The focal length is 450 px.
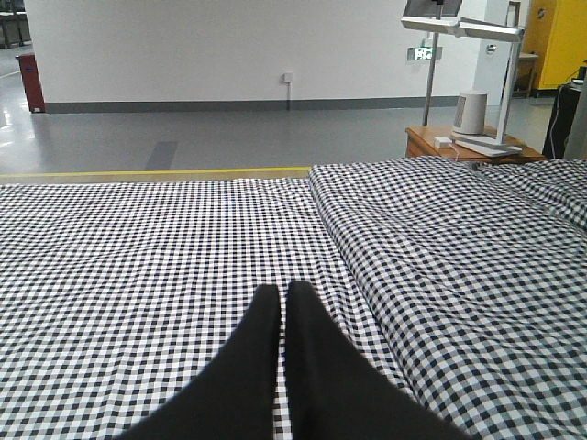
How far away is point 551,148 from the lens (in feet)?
7.49

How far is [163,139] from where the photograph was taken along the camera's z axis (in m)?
3.78

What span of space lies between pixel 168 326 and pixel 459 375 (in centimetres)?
47.9

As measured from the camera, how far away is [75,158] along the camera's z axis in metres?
3.38

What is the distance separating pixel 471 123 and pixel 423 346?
4.872 ft

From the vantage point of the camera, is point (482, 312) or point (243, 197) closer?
point (482, 312)

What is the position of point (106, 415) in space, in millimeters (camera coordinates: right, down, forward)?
(-242, 294, 632)

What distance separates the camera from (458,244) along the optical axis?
93.3cm

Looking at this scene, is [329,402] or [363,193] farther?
[363,193]

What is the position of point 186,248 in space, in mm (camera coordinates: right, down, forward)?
(-224, 109, 1062)

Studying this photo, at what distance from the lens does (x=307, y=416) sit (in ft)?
0.28

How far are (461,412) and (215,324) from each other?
42.0 centimetres

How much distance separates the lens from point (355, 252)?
38.02 inches

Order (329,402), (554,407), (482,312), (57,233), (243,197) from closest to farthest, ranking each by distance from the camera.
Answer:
(329,402) → (554,407) → (482,312) → (57,233) → (243,197)

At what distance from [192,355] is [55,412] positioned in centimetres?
20.3

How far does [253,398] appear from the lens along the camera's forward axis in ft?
0.22

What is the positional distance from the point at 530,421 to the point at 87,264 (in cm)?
86.5

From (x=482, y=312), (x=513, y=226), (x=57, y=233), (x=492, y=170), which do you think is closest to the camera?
(x=482, y=312)

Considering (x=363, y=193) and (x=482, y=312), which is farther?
(x=363, y=193)

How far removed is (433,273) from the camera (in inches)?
32.94

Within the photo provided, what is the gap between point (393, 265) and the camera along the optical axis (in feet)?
2.85

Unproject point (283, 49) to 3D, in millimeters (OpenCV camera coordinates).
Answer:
(11, -1530, 4541)

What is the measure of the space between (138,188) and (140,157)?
2052 mm
